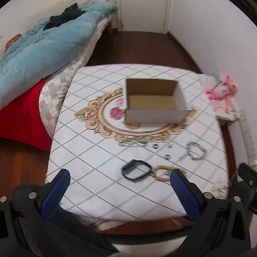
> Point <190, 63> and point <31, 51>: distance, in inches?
63.7 in
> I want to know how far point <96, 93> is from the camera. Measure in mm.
403 mm
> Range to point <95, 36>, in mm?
701 mm
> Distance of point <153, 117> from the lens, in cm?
32.2 cm
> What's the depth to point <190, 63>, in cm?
125.5 cm
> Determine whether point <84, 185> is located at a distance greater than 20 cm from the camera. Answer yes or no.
yes
